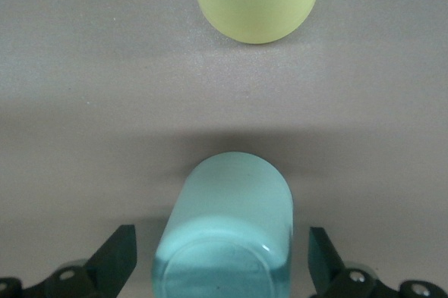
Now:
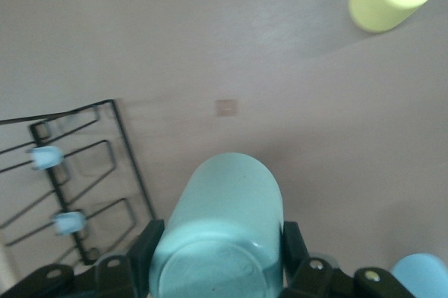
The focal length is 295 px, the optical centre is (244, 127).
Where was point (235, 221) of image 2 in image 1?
moved
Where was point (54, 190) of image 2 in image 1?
out of view
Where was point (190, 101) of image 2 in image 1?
out of view
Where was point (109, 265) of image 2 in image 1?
on the gripper
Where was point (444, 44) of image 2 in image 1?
[359, 105]
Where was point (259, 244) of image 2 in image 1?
moved
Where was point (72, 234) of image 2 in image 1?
out of view
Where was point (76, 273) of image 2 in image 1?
on the gripper
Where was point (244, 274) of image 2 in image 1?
moved
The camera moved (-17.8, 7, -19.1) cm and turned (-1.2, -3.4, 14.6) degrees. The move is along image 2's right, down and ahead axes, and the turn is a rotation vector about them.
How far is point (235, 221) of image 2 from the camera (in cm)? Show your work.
Same point in image 1: it moved, so can't triangulate
Depth by eye ≈ 12.5 cm
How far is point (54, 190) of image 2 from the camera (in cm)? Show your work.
Same point in image 1: out of view, so can't triangulate
Depth by eye ≈ 43.2 cm
